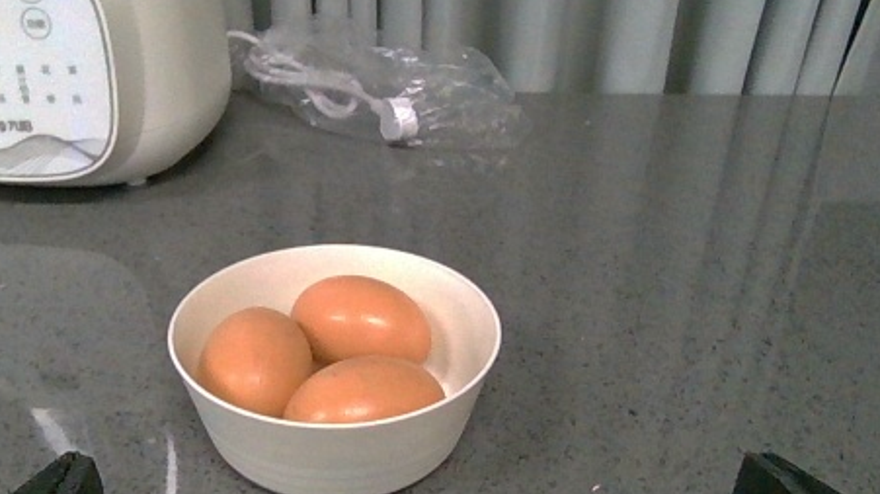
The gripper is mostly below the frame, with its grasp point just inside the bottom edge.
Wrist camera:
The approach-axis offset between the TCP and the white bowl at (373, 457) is 4.3 inches.
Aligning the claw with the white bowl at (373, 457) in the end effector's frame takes 0.1 inches right and 3.7 inches down.
